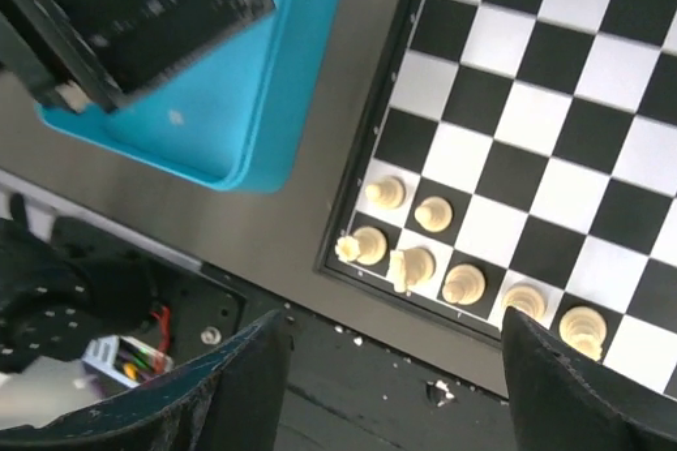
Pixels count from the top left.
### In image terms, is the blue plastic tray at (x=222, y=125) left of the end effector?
Yes

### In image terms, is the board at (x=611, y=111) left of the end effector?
No

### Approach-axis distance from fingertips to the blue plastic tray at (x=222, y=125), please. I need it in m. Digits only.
0.241

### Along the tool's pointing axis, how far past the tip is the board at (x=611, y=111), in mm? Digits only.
164

